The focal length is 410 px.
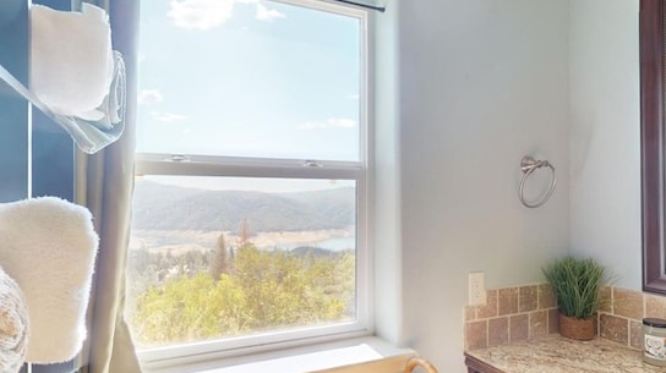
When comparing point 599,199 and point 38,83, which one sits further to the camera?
point 599,199

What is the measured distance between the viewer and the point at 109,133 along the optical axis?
876 mm

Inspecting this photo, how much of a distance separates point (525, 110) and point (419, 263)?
2.71ft

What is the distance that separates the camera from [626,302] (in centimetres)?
163

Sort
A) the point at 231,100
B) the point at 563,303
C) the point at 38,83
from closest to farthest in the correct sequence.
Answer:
the point at 38,83 < the point at 231,100 < the point at 563,303

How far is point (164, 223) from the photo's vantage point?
1.34m

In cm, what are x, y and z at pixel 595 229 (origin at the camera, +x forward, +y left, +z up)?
(176, -111, -18)

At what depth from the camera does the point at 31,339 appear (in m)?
0.43

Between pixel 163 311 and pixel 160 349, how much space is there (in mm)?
121

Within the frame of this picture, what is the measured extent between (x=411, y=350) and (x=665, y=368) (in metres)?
0.83

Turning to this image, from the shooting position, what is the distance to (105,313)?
1.04 meters

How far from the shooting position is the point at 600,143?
1.76 meters

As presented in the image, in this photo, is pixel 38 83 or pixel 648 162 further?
pixel 648 162

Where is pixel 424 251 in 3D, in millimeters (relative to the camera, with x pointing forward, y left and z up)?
(1534, -339, -243)

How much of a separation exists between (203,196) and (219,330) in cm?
47

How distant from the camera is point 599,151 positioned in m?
1.76

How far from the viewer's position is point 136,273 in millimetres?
1289

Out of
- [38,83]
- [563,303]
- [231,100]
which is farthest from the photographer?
[563,303]

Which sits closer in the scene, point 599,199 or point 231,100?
point 231,100

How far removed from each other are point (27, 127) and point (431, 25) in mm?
1431

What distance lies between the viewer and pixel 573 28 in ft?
6.20

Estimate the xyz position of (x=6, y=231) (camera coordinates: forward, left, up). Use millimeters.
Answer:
(405, 330, -46)

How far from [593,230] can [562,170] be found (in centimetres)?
28
